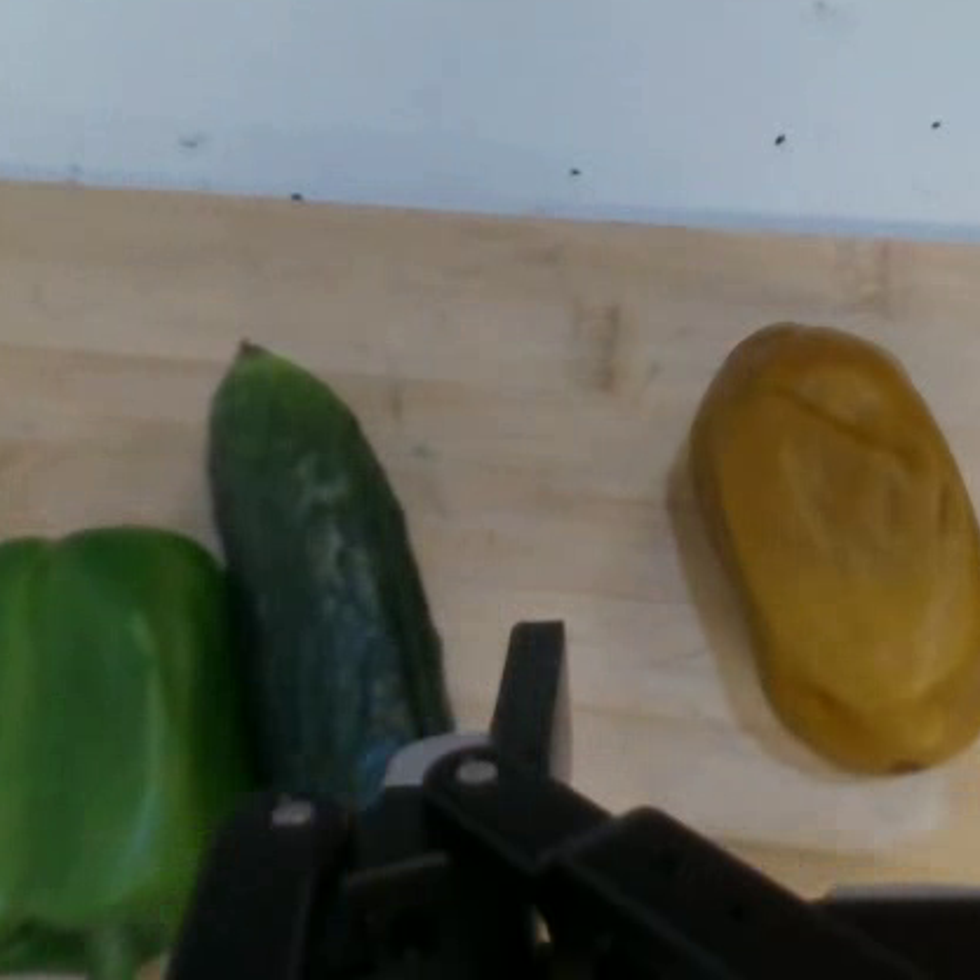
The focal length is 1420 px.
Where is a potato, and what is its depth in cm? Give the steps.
Location: (847, 544)
Endpoints: (767, 327), (931, 765)
Size in the image = √((931 - 767)² + (765 - 327)²) = 468 px
Actual size ≈ 9.1 cm
Distance = focal length × actual size / size in the image = 1420 × 9.1 / 468 = 27.6 cm
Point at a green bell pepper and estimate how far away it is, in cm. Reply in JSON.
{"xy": [59, 734], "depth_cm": 25.6}
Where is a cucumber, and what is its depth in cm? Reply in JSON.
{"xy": [323, 569], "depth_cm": 28.3}
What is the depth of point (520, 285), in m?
0.346
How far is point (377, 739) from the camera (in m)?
0.274
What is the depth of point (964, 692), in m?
0.261
